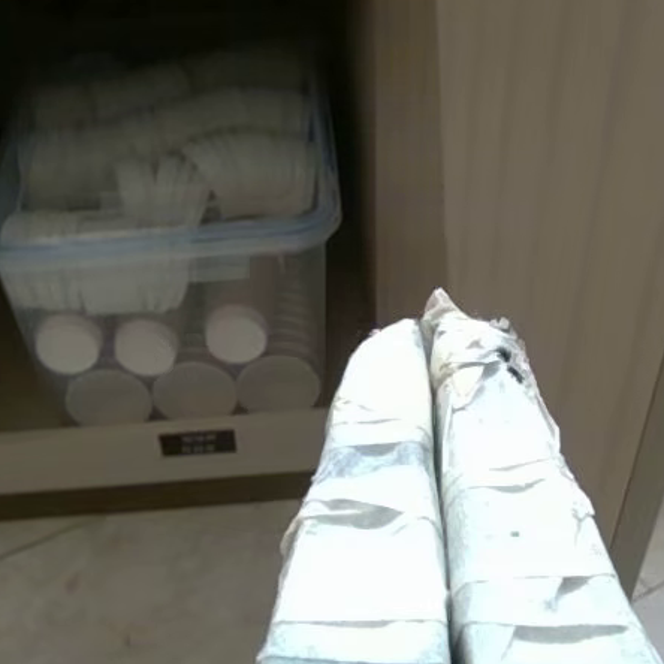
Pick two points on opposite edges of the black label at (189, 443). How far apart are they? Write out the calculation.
Real span ≈ 6.9 cm
Endpoints: (160, 445), (235, 441)
Span in the image = √((235 − 160)² + (445 − 441)²) = 75 px
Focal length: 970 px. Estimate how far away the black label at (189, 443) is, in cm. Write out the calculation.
Depth = focal length × real span ÷ span in the image = 970 × 6.9 ÷ 75 = 89.2 cm
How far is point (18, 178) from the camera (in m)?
0.88
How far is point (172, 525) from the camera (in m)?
0.95
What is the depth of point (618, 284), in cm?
31.1
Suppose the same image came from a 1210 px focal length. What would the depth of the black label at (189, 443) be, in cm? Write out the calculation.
Depth = focal length × real span ÷ span in the image = 1210 × 6.9 ÷ 75 = 111.3 cm
